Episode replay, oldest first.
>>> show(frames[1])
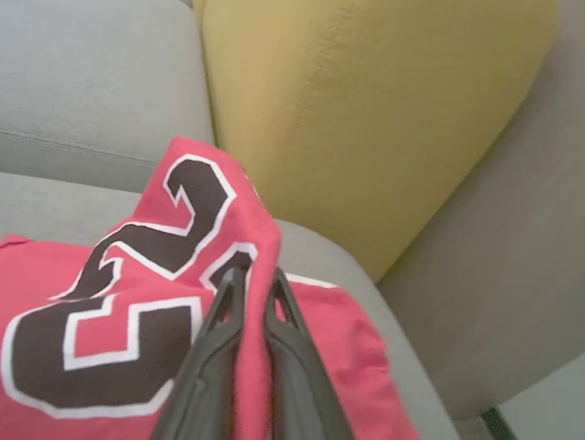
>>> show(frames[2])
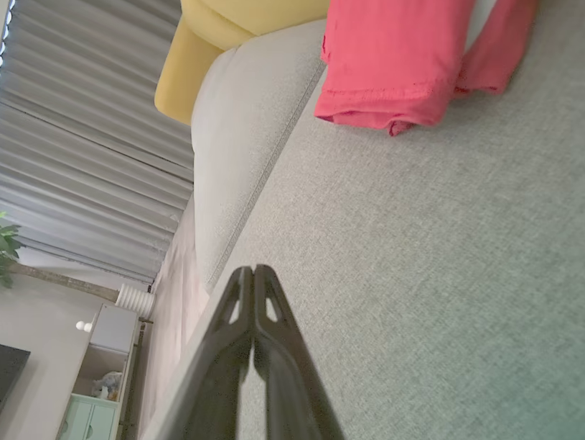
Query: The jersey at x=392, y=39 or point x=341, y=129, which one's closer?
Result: The jersey at x=392, y=39
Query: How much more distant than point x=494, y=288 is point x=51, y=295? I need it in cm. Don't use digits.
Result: Two hundred ninety-five centimetres
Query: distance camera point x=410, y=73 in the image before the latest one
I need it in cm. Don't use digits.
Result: Forty-one centimetres
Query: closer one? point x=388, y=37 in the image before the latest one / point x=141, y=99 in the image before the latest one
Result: Point x=388, y=37 in the image before the latest one
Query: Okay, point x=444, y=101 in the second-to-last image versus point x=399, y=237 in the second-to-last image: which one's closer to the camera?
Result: Point x=444, y=101 in the second-to-last image
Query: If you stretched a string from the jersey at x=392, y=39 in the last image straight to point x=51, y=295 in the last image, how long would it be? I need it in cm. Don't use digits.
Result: Three hundred eighty-three centimetres
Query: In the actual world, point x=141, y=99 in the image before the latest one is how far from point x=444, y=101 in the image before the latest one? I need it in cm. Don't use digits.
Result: Forty-one centimetres
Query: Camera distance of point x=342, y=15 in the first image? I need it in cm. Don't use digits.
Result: Thirty-eight centimetres
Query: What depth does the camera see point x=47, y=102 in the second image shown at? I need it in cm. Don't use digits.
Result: Three hundred fifteen centimetres
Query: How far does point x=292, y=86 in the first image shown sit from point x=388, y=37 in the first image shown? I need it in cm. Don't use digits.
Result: Eleven centimetres
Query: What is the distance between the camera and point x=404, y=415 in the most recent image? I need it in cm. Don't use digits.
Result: Fifteen centimetres
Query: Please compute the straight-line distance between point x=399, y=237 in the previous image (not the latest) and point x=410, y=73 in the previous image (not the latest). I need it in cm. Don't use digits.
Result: Twenty-five centimetres
